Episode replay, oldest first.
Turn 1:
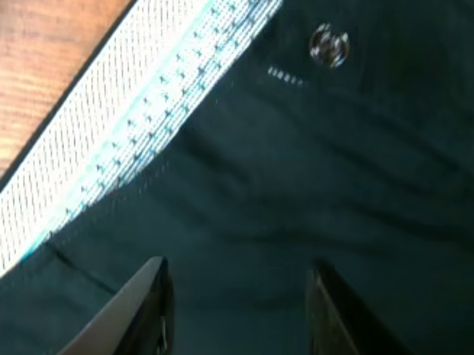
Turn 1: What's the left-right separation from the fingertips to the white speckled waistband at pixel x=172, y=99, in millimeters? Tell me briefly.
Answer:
About 26 mm left, I think.
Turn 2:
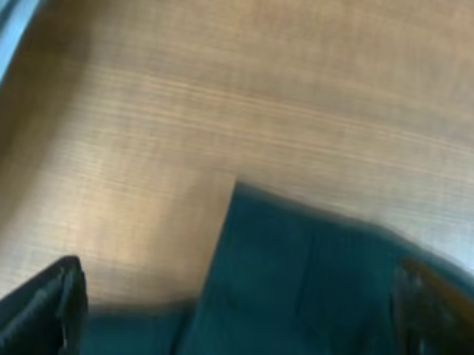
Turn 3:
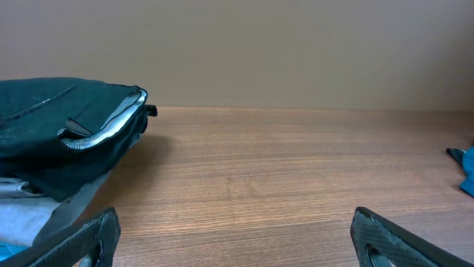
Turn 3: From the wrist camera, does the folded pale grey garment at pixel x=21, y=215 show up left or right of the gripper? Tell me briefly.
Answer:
Hmm, left.
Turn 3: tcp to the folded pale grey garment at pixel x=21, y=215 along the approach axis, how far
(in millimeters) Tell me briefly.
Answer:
89 mm.
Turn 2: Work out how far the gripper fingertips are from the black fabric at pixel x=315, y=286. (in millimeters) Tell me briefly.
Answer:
My estimate: 125 mm.
